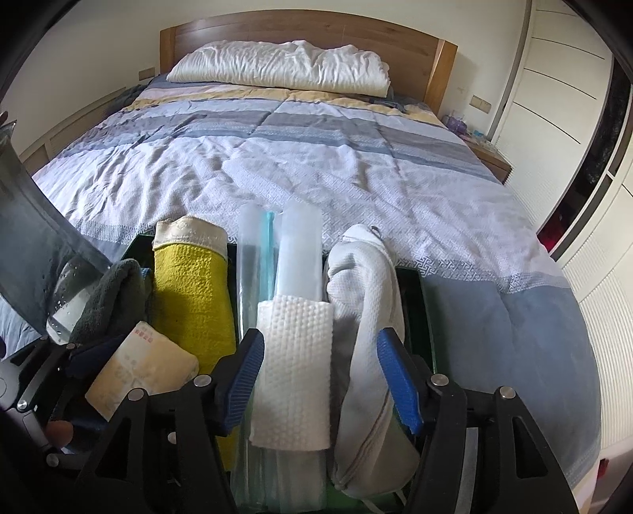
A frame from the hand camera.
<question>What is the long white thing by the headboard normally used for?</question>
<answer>Resting your head on</answer>
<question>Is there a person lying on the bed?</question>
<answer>No, nobody is lying there</answer>
<question>quick q: the bumpy white cloth at <295, 364> under 0.3 m from the cam?</question>
<answer>Yes</answer>
<question>Would you say the surface at <362, 383> is behind the surface at <414, 145>, depth-wise, from the camera's view?</question>
<answer>No</answer>
<question>Report the depth value at the surface at <491, 112>. (Unit: meters) Reply in plain English.</question>
<answer>Its depth is about 1.103 m.</answer>
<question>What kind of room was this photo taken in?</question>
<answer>A bedroom</answer>
